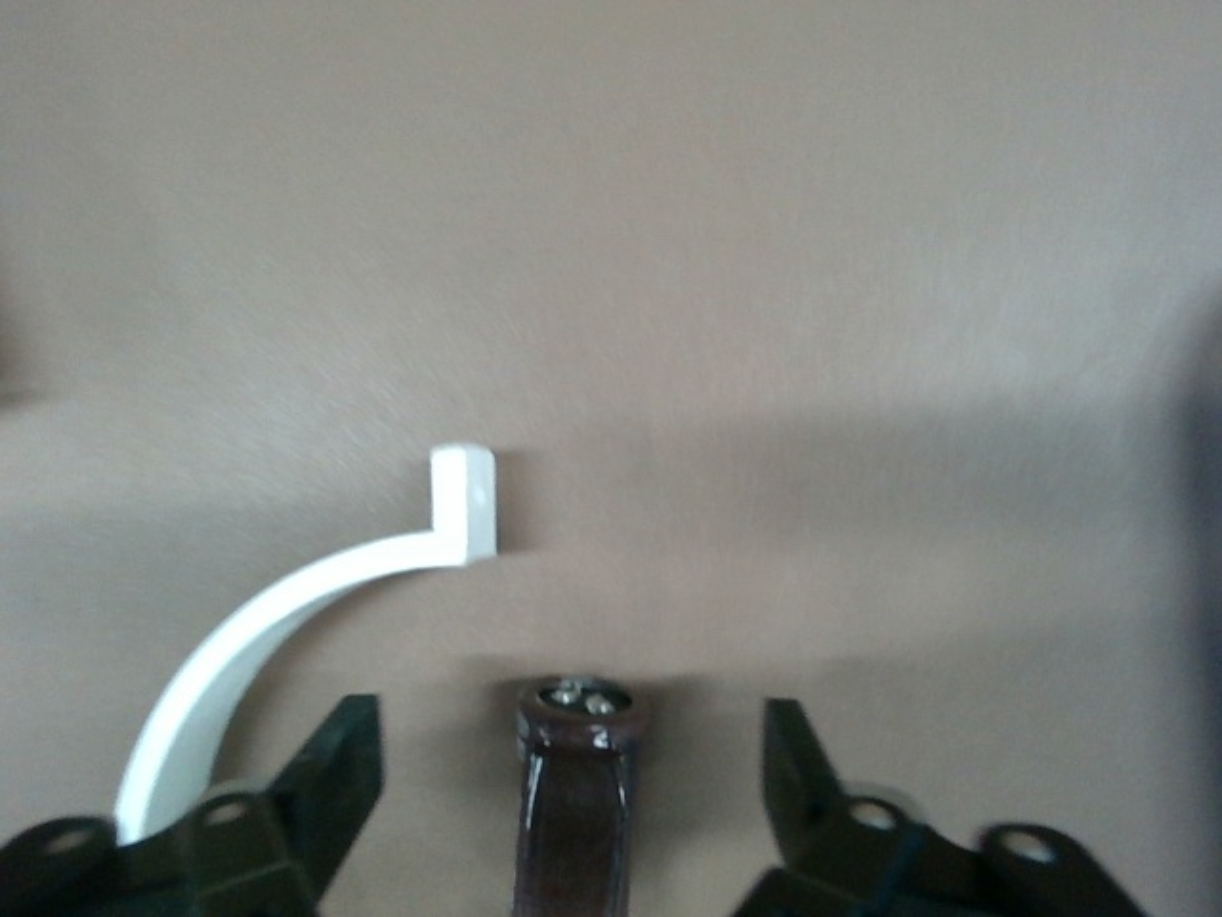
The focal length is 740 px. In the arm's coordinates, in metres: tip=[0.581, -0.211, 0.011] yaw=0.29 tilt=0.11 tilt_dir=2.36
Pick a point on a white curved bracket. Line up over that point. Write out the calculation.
White curved bracket: pixel (167, 774)
Where the gripper would land: (570, 746)
Offset right in the image ≈ -0.092 m
Offset up in the image ≈ -0.007 m
Image right, in the arm's axes = (cos(yaw), sin(yaw)) = (cos(0.29), sin(0.29)) = (0.958, 0.286)
Image up, in the arm's axes = (-sin(yaw), cos(yaw)) = (-0.286, 0.958)
Move = offset right · image right + offset up · image up = -0.092 · (0.958, 0.286) + (-0.007) · (-0.286, 0.958) = (-0.086, -0.033) m
New position = tip + move = (0.581, -0.211) + (-0.086, -0.033) = (0.495, -0.244) m
Distance to move = √((-0.086)² + (-0.033)²) = 0.092 m
Lined up already (within 0.02 m)? 0.092 ≥ 0.02, so no
